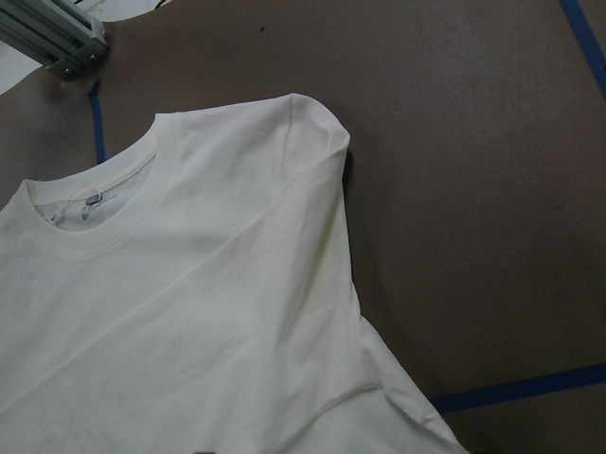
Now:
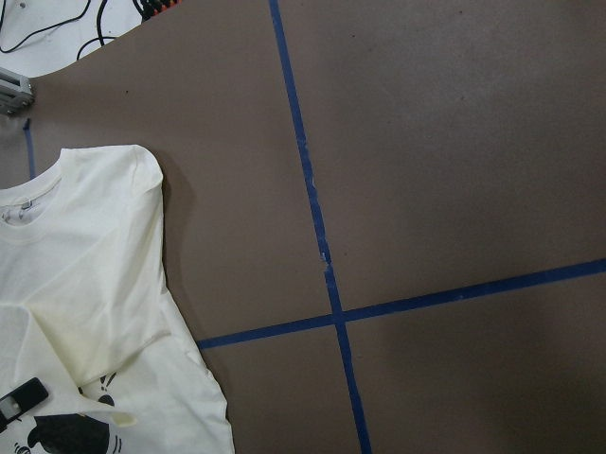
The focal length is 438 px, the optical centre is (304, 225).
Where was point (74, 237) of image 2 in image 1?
[178, 242]
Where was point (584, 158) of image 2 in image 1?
out of view
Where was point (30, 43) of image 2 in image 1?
hidden
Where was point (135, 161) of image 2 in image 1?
[288, 120]
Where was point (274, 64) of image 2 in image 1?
out of view
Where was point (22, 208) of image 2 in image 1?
[87, 204]
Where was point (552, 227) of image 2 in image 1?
out of view
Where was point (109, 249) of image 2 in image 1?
[243, 256]
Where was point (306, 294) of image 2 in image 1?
out of view
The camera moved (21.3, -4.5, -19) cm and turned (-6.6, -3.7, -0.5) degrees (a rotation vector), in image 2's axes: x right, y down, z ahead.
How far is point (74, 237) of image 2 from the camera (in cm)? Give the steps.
Same point in image 1: (178, 242)
Lens distortion: small
Corrected for the turn = (178, 242) rotated by (6.6, 3.7, 0.5) degrees = (208, 191)
Parallax in x = 208 - 74 = 134 px
Pixels from centre = 208 - 304 = -96 px
Depth = (focal length * move right - pixels from centre * move ahead) / parallax = (438 * 21.3 - (-96) * (-19)) / 134 = (9329.4 - 1824) / 134 = 7505.4 / 134 = 56.0 cm
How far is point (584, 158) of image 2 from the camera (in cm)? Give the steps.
Same point in image 1: out of view, so can't triangulate
Depth by eye ≈ 34.5 cm
